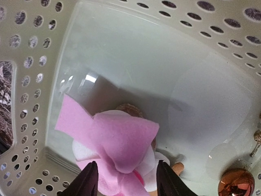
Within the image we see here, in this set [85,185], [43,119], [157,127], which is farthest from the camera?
[43,119]

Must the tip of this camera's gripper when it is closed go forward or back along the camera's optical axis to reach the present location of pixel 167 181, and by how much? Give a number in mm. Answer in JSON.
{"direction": "back", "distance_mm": 28}

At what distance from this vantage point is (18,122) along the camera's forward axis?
0.090 metres

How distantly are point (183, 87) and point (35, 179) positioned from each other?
0.612 ft

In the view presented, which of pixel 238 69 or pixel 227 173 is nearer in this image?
pixel 238 69

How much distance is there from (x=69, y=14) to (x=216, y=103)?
148mm

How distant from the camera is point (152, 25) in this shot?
9.7 cm

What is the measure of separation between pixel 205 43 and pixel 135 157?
9.9 centimetres

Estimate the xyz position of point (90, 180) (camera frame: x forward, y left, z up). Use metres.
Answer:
(0.069, 0.021, -0.047)

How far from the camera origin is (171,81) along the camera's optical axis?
0.108 m

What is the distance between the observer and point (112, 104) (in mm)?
121

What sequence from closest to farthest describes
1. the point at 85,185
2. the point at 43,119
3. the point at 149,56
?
1. the point at 85,185
2. the point at 149,56
3. the point at 43,119

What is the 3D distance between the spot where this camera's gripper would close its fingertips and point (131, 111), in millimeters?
46

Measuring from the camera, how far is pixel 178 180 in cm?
6.4

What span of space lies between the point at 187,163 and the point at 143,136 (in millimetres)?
85

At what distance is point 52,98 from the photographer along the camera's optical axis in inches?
5.00

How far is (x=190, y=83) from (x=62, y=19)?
11.7 centimetres

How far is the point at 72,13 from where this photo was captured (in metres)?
0.098

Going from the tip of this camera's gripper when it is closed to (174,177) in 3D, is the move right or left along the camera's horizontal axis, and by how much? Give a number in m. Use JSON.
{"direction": "right", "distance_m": 0.027}

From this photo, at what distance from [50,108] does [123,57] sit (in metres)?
0.090

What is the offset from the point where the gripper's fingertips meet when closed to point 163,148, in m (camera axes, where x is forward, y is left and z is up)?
(0.033, -0.035, 0.004)

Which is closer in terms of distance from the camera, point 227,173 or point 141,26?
point 141,26

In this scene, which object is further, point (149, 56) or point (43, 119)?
point (43, 119)

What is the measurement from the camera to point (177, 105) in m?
0.113

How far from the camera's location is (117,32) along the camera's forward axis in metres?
0.102

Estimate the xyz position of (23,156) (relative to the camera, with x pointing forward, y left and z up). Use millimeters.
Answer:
(106, 104, -58)

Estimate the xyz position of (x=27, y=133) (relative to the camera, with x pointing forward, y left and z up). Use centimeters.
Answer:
(10.6, 9.4, -3.3)
